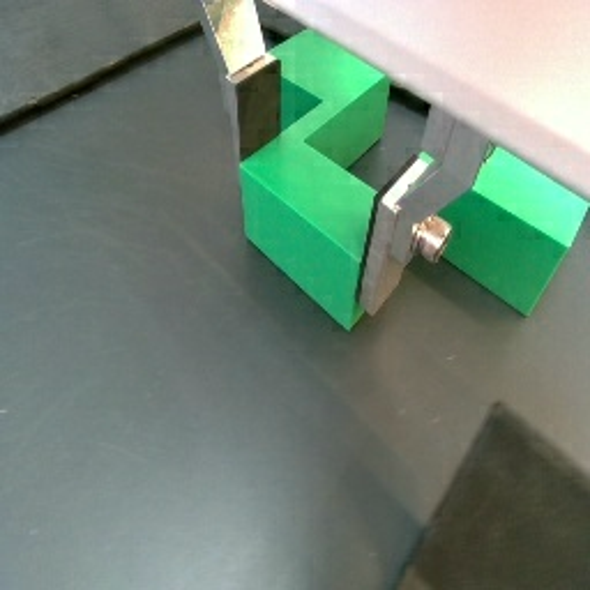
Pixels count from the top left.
How far does the spot at 63,374 sit from the spot at 314,503?
A. 6.3 in
B. 3.9 in
C. 10.3 in
Answer: B. 3.9 in
Which is the far one, the spot at 63,374 or the spot at 531,445?
A. the spot at 531,445
B. the spot at 63,374
Answer: B. the spot at 63,374
What distance is there between the spot at 263,369 and the spot at 293,487?
A. 1.4 in
B. 0.7 in
Answer: A. 1.4 in
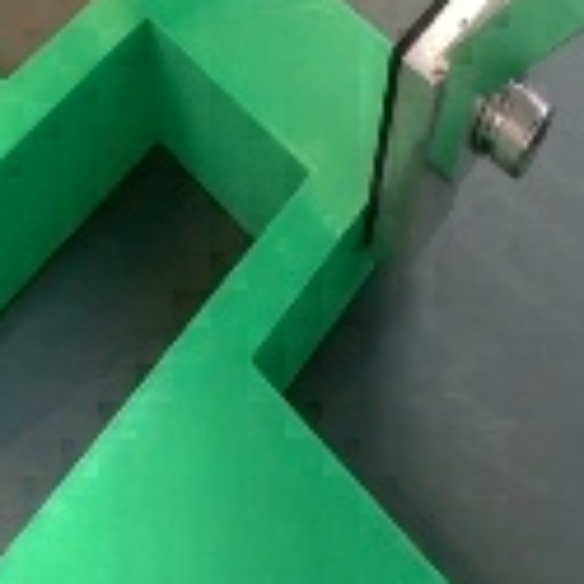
How far does the spot at 464,245 sit from the spot at 259,77?
A. 0.4 in
B. 1.2 in
C. 2.0 in
D. 0.7 in
Answer: C. 2.0 in
What distance is there between the spot at 362,193 and the spot at 231,567?
A. 0.6 in
B. 2.3 in
C. 1.4 in
D. 0.9 in
Answer: B. 2.3 in
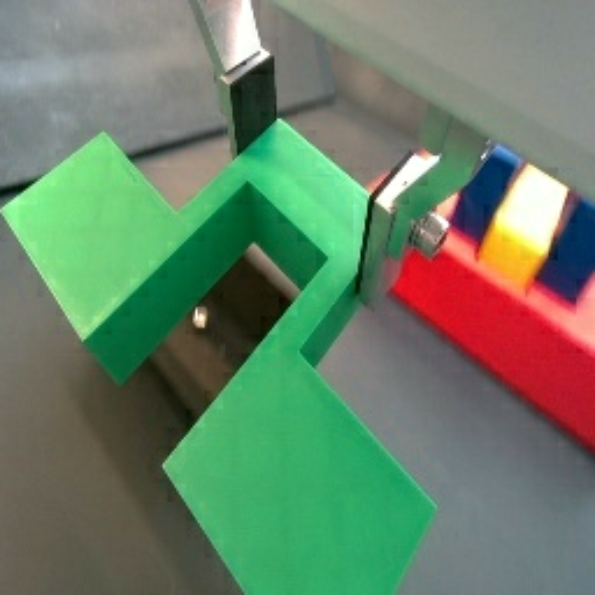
How far does the spot at 461,461 sit from the spot at 321,575?
A. 6.8 in
B. 3.6 in
Answer: A. 6.8 in
What distance is there between the spot at 142,117 and the spot at 221,363?
A. 10.2 in
B. 5.9 in
C. 17.4 in
Answer: A. 10.2 in
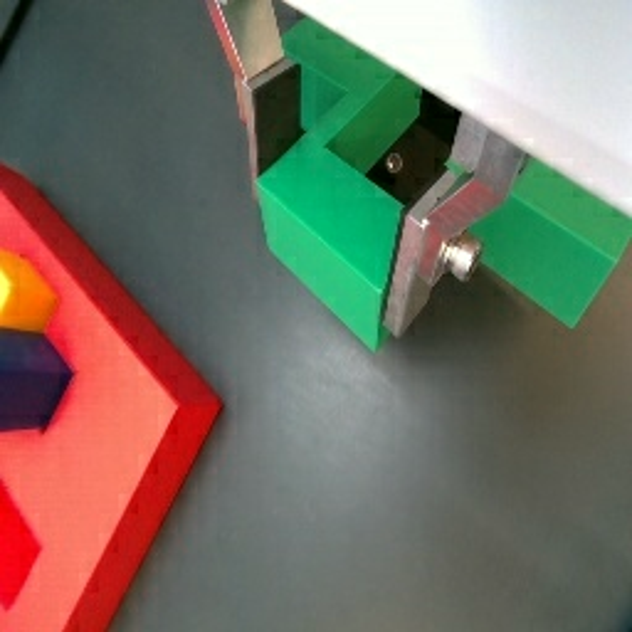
How far does the spot at 166,225 sit from the spot at 470,183?
A. 3.1 in
B. 6.4 in
C. 4.5 in
D. 9.1 in
Answer: D. 9.1 in
What distance is there between the spot at 415,556 and the spot at 265,332?
A. 5.2 in
B. 10.5 in
Answer: A. 5.2 in
